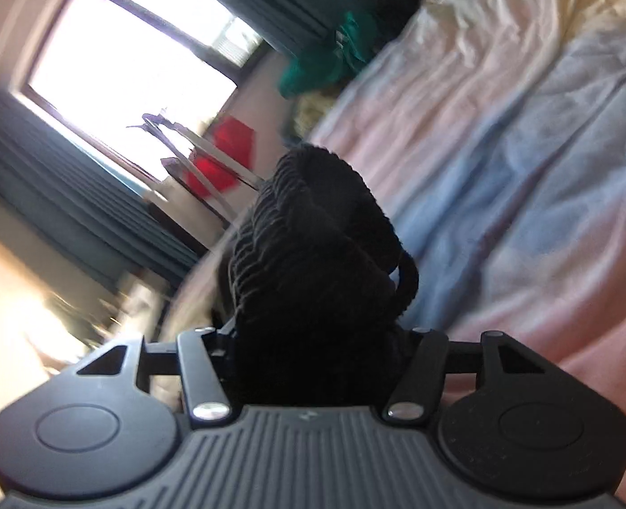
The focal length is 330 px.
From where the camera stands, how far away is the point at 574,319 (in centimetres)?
12.7

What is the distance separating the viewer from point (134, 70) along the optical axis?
1580mm

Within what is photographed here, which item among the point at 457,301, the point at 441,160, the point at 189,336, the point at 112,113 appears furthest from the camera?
the point at 112,113

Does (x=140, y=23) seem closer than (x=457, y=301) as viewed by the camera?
No

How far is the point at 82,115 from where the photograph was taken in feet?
5.44

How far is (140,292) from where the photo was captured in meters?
1.72

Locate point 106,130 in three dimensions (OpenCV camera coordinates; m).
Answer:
(-1.330, -0.784, 1.734)

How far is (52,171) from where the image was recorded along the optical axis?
1602 millimetres

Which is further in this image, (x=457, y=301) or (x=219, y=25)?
(x=219, y=25)

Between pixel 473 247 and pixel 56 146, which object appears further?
pixel 56 146

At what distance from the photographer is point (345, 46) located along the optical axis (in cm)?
116.6

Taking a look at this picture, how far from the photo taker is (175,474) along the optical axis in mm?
40

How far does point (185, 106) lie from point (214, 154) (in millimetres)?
844

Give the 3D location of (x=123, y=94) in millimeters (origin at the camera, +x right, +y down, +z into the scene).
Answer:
(-1173, -977, 1646)

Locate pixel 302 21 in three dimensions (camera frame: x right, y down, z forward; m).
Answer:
(-0.049, -1.143, 1.350)

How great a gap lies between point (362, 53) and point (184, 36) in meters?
1.10

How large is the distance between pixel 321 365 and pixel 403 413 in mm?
42

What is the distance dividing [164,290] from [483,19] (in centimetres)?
200.2

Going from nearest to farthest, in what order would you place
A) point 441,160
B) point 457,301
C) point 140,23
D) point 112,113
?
point 457,301
point 441,160
point 140,23
point 112,113

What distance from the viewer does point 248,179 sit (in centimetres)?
124.9

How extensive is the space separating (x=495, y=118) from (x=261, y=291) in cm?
29.0

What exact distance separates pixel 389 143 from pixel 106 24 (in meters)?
2.10

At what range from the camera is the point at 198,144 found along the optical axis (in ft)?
3.81
